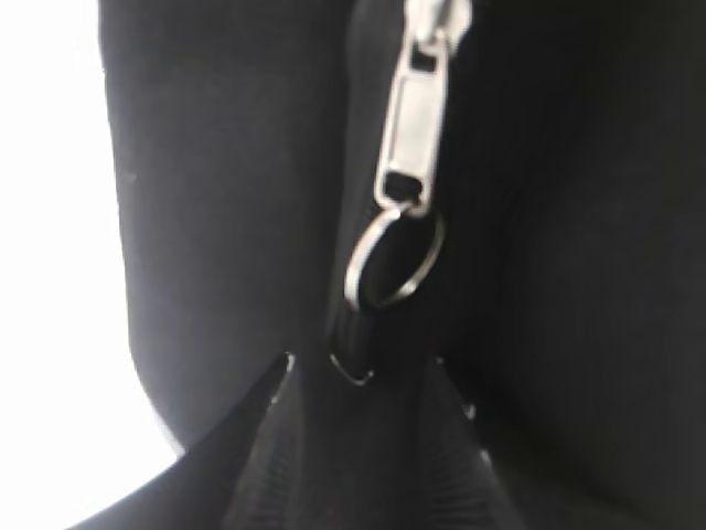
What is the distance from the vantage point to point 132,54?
123 millimetres

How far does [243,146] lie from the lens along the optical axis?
122mm

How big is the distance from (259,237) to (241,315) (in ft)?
0.07

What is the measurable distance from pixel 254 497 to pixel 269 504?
1.3cm

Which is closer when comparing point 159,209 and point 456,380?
point 456,380

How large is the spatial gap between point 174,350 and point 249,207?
45 millimetres

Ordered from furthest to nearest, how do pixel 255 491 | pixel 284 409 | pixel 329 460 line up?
pixel 329 460, pixel 284 409, pixel 255 491

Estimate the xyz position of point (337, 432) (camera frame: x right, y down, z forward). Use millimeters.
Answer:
(-4, 41, 122)

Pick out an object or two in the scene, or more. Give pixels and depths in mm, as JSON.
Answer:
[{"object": "zipper", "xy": [402, 165], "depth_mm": 94}]

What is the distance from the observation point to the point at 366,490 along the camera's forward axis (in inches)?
4.80

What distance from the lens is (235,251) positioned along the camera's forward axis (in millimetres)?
128

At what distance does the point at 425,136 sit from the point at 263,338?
6.7cm

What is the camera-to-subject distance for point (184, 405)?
0.14 meters

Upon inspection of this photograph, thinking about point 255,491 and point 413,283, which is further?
point 413,283

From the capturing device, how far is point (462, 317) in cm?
11.8

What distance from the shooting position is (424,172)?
0.309 ft

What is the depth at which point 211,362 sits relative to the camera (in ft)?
0.45

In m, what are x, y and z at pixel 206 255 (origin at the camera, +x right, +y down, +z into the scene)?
(-0.036, 0.001, 0.131)
